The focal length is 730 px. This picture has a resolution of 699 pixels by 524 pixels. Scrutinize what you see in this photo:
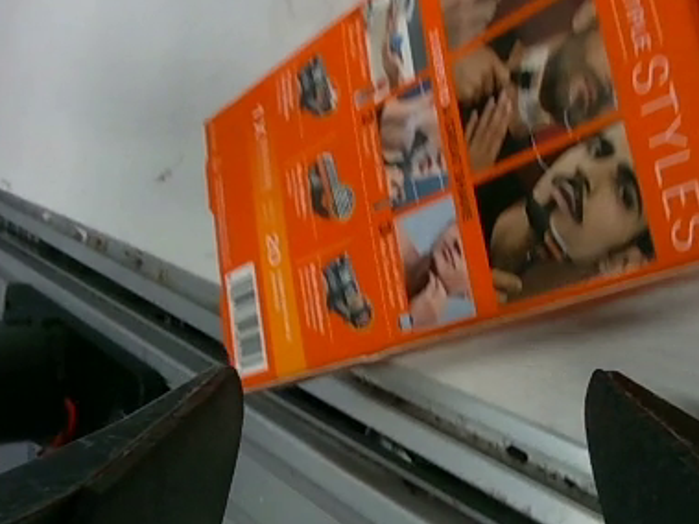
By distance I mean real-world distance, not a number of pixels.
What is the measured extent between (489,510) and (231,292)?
0.111 meters

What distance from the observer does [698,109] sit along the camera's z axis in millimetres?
133

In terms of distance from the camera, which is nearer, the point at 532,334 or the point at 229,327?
the point at 532,334

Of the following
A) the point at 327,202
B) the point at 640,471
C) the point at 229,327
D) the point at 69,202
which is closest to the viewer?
the point at 640,471

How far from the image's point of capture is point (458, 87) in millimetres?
177

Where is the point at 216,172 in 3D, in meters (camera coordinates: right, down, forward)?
(-0.046, -0.031, 0.262)

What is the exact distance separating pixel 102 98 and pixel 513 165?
0.981 feet

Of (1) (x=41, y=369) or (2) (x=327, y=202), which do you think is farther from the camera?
(1) (x=41, y=369)

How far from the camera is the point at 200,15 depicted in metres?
0.326

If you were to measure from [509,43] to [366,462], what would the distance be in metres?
0.146

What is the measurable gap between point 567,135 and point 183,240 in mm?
213

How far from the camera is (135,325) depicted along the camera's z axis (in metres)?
0.366

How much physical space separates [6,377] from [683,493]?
0.351 metres

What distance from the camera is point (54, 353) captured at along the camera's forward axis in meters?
0.392

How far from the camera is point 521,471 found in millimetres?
197

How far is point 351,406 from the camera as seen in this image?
25.5 cm

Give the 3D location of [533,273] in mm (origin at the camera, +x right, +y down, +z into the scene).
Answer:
(41, 3, 158)

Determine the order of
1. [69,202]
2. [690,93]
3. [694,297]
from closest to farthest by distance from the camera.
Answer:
[690,93]
[694,297]
[69,202]

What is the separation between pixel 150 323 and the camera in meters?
0.363

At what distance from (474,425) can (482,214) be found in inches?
2.78

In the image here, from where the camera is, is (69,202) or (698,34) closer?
(698,34)

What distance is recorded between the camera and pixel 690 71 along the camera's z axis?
0.440 feet

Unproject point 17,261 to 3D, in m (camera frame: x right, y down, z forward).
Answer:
(-0.216, 0.000, 0.494)
